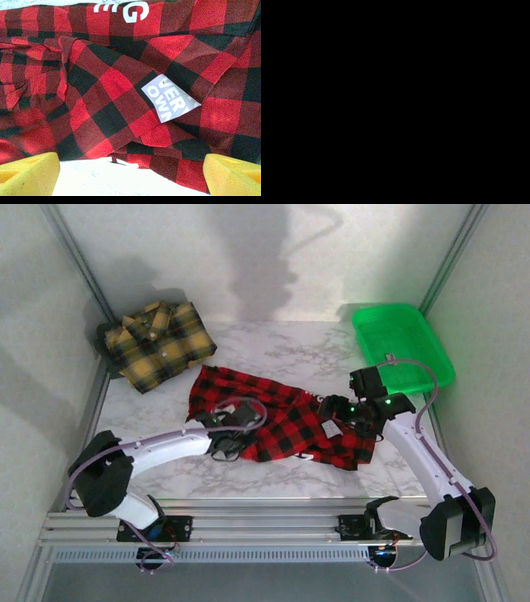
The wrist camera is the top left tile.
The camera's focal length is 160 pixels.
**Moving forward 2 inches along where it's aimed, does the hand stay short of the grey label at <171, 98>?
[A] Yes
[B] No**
[A]

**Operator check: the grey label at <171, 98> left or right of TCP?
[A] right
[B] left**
[A]

